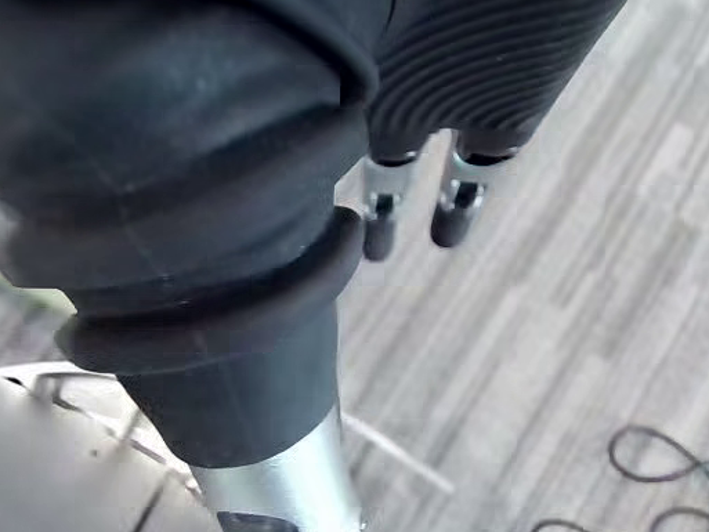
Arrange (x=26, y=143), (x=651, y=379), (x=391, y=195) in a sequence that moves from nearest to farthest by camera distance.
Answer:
1. (x=26, y=143)
2. (x=391, y=195)
3. (x=651, y=379)

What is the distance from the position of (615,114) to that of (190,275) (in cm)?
77.4

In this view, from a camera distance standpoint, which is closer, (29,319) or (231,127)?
(231,127)

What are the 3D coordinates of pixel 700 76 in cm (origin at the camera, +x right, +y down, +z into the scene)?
(53.5, -29.3, 68.2)

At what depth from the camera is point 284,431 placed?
0.094 meters

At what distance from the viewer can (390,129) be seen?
4.05 inches

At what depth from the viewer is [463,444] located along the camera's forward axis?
537 millimetres

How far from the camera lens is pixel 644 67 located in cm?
68.9

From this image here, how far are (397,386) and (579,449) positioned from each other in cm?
24.1

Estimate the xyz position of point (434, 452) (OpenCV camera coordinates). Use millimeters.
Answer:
(103, 240, 533)

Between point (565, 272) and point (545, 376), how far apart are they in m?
0.148

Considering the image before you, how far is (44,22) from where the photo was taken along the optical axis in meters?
0.040

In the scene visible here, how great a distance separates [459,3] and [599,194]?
668mm

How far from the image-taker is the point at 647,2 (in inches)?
28.39

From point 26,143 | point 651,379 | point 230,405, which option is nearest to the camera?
point 26,143

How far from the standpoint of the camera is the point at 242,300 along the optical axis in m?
0.066

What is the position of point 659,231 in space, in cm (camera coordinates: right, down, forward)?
(43.1, -4.8, 61.8)

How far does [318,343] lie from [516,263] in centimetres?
56.8

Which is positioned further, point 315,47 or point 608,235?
point 608,235

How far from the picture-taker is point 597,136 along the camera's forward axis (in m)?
0.659

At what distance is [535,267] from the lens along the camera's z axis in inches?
23.75

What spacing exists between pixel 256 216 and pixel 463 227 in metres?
0.130

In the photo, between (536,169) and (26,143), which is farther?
(536,169)
